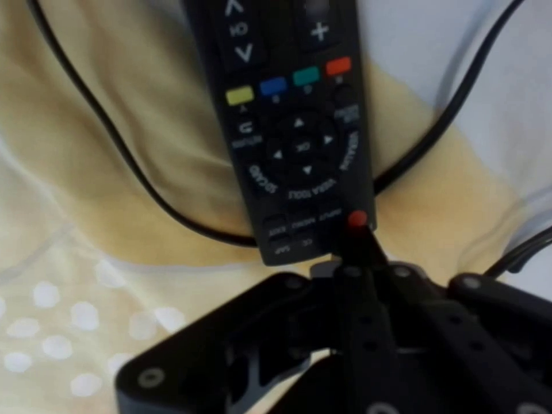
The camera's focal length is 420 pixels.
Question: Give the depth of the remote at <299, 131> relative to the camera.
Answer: approx. 5.4 inches

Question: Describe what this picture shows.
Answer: A black gripper reaches toward the end of a black remote control lying on yellow and white patterned fabric, with black cables nearby.

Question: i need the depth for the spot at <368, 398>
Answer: approx. 2.8 inches

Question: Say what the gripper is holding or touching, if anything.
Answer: Its tip appears to be touching the end of the black remote, by a round red button.

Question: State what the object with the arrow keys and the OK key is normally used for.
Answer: It is used to control a television from a distance.

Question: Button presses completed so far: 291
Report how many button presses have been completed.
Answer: 291 button presses

